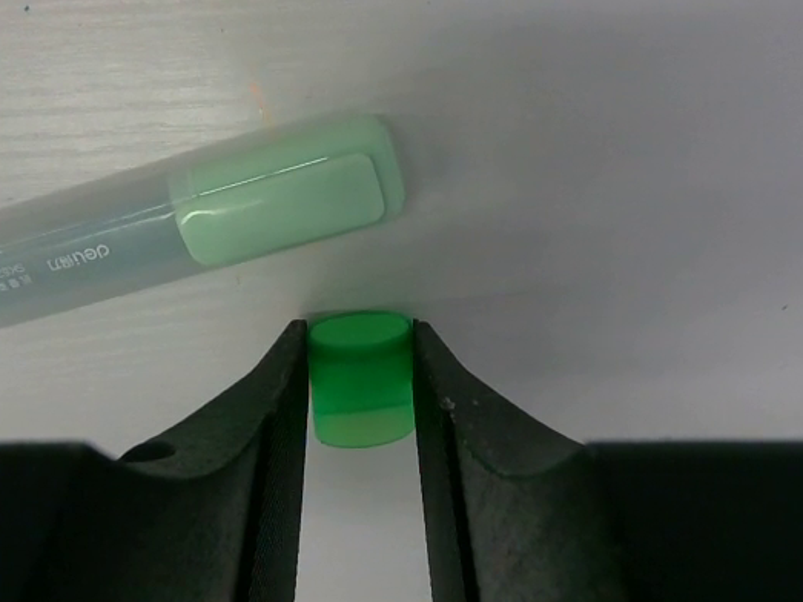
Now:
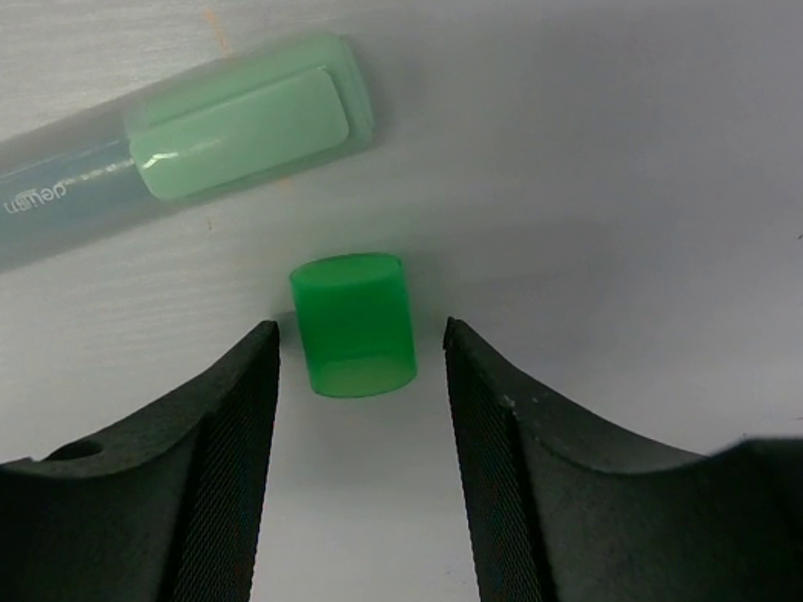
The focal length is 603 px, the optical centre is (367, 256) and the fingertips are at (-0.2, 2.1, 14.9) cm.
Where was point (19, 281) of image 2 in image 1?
[47, 326]
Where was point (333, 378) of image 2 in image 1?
[341, 429]
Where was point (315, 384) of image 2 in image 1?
[321, 435]
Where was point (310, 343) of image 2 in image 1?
[321, 395]
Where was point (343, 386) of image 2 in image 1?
[349, 436]
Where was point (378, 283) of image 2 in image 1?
[388, 343]
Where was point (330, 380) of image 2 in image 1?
[338, 430]
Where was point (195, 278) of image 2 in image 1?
[219, 328]
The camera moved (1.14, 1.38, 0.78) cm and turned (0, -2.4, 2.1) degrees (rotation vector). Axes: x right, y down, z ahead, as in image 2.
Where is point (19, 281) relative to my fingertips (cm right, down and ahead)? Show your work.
In image 1: (47, 326)
Lens distortion: small
Without the rotation = (47, 326) rotated by (0, 2.4, -2.1) degrees = (81, 336)
Shift in x = 81 - 19 = 62 px
Pixels from centre = 81 - 367 = -286 px
Depth = (focal length * move right - pixels from centre * move ahead) / shift = (603 * 1.14 - (-286) * 0.78) / 62 = (687.42 - (-223.08)) / 62 = 910.5 / 62 = 14.7 cm
Right of the camera = (x - centre x) * depth / focal length = (19 - 367) * 14.7 / 603 = -8.5 cm
Down from the camera = (y - centre y) * depth / focal length = (281 - 256) * 14.7 / 603 = 0.6 cm
From the fingertips = (right, down, depth) - fingertips = (-8.5, 0.6, 14.7) - (-0.2, 2.1, 14.9) = (-8.3, -1.5, -0.2) cm
Between the fingers? no
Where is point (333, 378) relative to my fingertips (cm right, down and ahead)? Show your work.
In image 1: (341, 429)
Lens distortion: small
Without the rotation = (341, 429) rotated by (0, 2.4, -2.1) degrees = (373, 429)
Shift in y = 429 - 378 = 51 px
Pixels from centre = 429 - 256 = 173 px
Depth = (focal length * move down - pixels from centre * move ahead) / shift = (603 * 1.38 - 173 * 0.78) / 51 = (832.14 - 134.94) / 51 = 697.2 / 51 = 13.7 cm
Right of the camera = (x - centre x) * depth / focal length = (333 - 367) * 13.7 / 603 = -0.8 cm
Down from the camera = (y - centre y) * depth / focal length = (378 - 256) * 13.7 / 603 = 2.8 cm
From the fingertips = (right, down, depth) - fingertips = (-0.8, 2.8, 13.7) - (-0.2, 2.1, 14.9) = (-0.6, 0.7, -1.2) cm
Between the fingers? yes
